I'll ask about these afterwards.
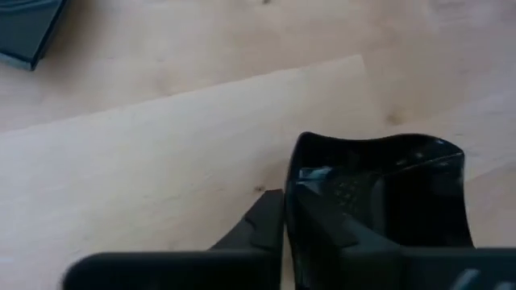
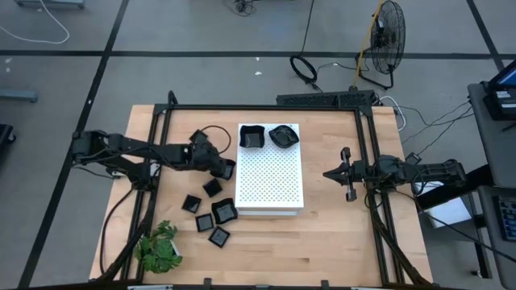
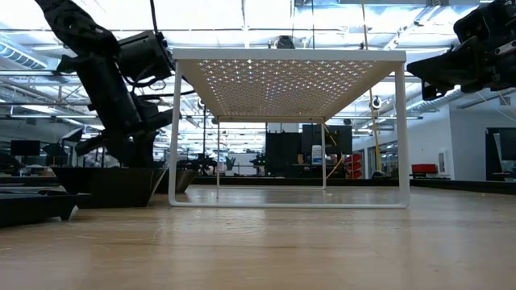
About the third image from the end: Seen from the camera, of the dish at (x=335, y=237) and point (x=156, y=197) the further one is point (x=156, y=197).
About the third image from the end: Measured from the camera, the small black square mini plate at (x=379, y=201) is 141 mm away.
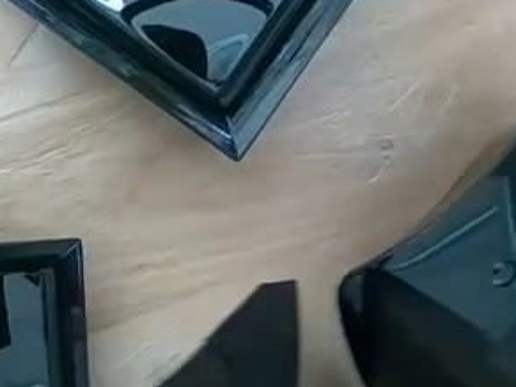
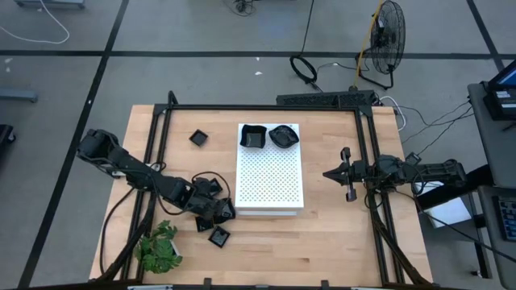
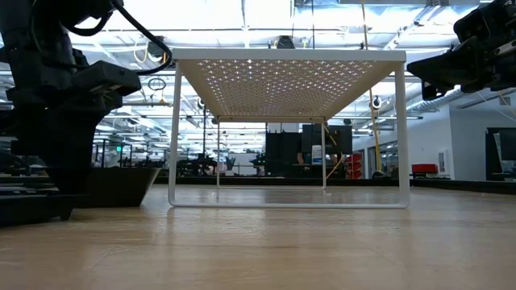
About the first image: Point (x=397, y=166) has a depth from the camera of 141 mm.
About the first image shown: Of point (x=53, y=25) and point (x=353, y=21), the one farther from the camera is point (x=353, y=21).
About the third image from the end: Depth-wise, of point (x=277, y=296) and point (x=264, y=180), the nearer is point (x=277, y=296).
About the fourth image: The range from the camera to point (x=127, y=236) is 123 mm.
